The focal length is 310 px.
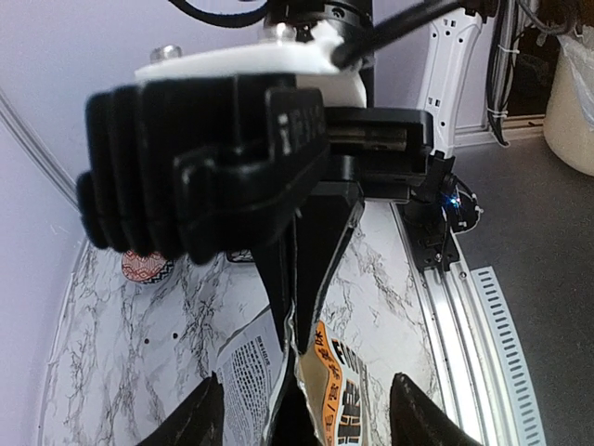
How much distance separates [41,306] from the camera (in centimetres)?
50.7

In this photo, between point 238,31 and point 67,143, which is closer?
point 238,31

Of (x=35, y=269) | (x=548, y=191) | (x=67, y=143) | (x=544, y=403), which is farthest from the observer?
(x=67, y=143)

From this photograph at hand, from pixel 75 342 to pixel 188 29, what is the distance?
62.2 centimetres

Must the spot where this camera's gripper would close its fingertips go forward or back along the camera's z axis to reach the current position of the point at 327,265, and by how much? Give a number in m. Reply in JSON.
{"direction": "forward", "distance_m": 0.023}

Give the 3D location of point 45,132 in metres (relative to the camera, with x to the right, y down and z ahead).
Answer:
(-0.582, -0.219, 0.517)

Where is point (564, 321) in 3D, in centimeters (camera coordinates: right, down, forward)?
(38.3, 13.4, 33.4)

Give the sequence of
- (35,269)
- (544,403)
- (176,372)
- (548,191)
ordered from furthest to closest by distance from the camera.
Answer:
(35,269), (548,191), (176,372), (544,403)

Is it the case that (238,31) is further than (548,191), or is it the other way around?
(548,191)

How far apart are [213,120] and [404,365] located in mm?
404

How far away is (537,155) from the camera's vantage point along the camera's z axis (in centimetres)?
52.4

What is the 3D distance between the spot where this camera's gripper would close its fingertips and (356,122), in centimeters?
9.2

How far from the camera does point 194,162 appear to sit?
35 mm

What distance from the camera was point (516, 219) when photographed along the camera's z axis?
45.2 centimetres

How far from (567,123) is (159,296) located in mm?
837

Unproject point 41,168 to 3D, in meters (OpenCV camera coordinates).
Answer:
(-0.623, -0.145, 0.557)

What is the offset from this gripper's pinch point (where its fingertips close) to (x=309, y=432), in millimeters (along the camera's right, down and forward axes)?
(2, 26, 12)

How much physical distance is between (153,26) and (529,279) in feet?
2.381

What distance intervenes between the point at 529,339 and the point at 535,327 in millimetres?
22

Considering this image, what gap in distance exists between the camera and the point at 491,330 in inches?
14.28

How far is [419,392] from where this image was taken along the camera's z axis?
7.7cm

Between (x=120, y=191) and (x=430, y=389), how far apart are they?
16.15 inches

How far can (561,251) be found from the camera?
1.300 ft

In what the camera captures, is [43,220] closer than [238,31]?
No

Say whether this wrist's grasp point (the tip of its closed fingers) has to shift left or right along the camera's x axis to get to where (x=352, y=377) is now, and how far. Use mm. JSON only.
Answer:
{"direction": "right", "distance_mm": 30}

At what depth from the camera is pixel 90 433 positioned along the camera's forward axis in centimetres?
37.0

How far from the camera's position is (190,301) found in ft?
1.621
